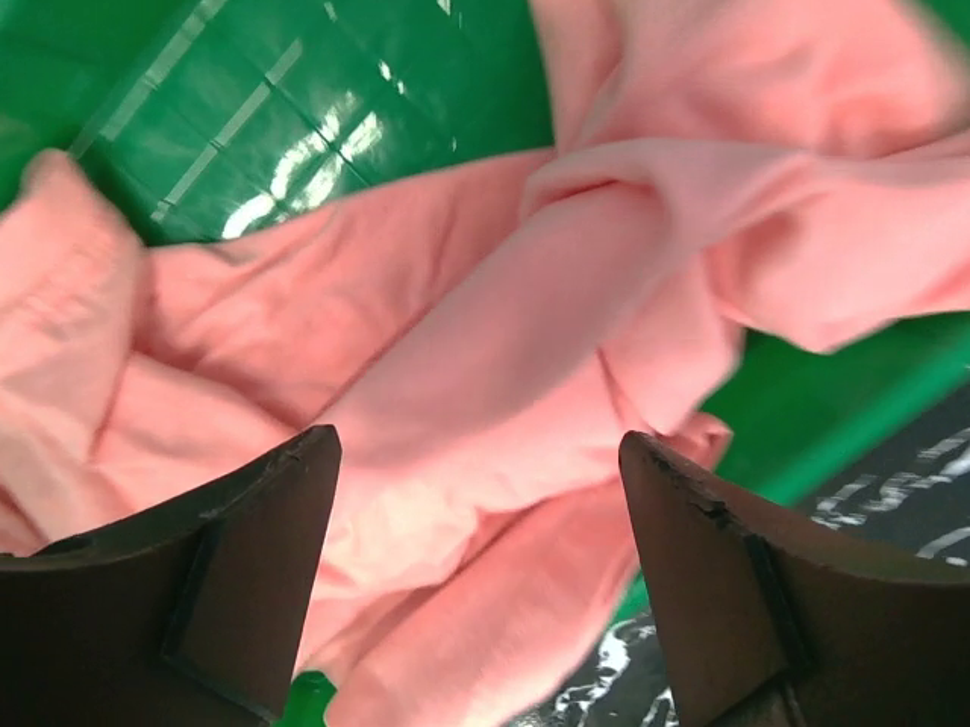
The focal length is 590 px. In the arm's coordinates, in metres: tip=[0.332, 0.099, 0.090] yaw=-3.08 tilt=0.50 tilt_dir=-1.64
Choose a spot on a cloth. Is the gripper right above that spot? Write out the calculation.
Cloth: at (755, 167)
Spot straight below the gripper: (474, 398)
Error right in the image: about 0.059 m
Error up in the image: about 0.067 m
Image right, in the arm's axes = (cos(yaw), sin(yaw)) = (cos(-3.08), sin(-3.08)) = (-0.998, -0.062)
Image up, in the arm's axes = (-sin(yaw), cos(yaw)) = (0.062, -0.998)
Move = error right * image right + error up * image up = 0.059 * (-0.998, -0.062) + 0.067 * (0.062, -0.998) = (-0.055, -0.071) m
New position = tip + move = (0.332, 0.099) + (-0.055, -0.071) = (0.277, 0.028) m
Length of the move = sqrt((-0.055)^2 + (-0.071)^2) = 0.090 m
Lined up (within 0.02 m)? 0.090 >= 0.02, so no
